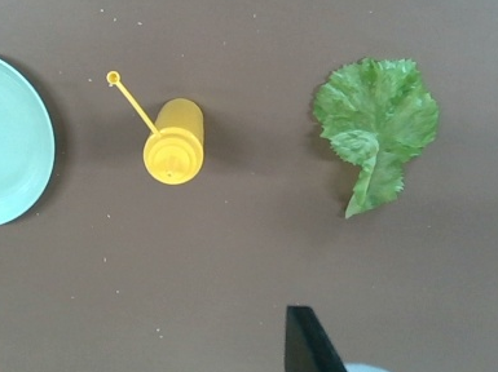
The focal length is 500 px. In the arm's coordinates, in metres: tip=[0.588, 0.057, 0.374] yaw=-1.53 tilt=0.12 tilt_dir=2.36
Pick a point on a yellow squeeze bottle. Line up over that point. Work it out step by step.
Yellow squeeze bottle: at (175, 155)
Where the gripper would land: (185, 154)
Gap right in the picture ≈ -0.008 m
Gap up in the picture ≈ -0.002 m
Picture right, in the arm's axes = (cos(yaw), sin(yaw)) = (cos(-1.53), sin(-1.53)) = (0.041, -0.999)
Picture up, in the arm's axes = (-sin(yaw), cos(yaw)) = (0.999, 0.041)
Move = gap right × picture right + gap up × picture up = -0.008 × (0.041, -0.999) + (-0.002) × (0.999, 0.041) = (-0.002, 0.008) m
Goal = tip + move = (0.588, 0.057) + (-0.002, 0.008) = (0.586, 0.065) m
Distance to move = √((-0.002)² + 0.008²) = 0.008 m
Lined up before moving (within 0.02 m)? 0.008 < 0.02, so yes
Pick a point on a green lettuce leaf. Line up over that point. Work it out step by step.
Green lettuce leaf: at (375, 110)
Where the gripper would land: (185, 154)
Gap right in the picture ≈ 0.186 m
Gap up in the picture ≈ 0.012 m
Picture right, in the arm's axes = (cos(yaw), sin(yaw)) = (cos(-1.53), sin(-1.53)) = (0.041, -0.999)
Picture up, in the arm's axes = (-sin(yaw), cos(yaw)) = (0.999, 0.041)
Move = gap right × picture right + gap up × picture up = 0.186 × (0.041, -0.999) + 0.012 × (0.999, 0.041) = (0.020, -0.185) m
Goal = tip + move = (0.588, 0.057) + (0.020, -0.185) = (0.608, -0.128) m
Distance to move = √(0.020² + (-0.185)²) = 0.186 m
Lined up before moving (within 0.02 m)? 0.186 ≥ 0.02, so no
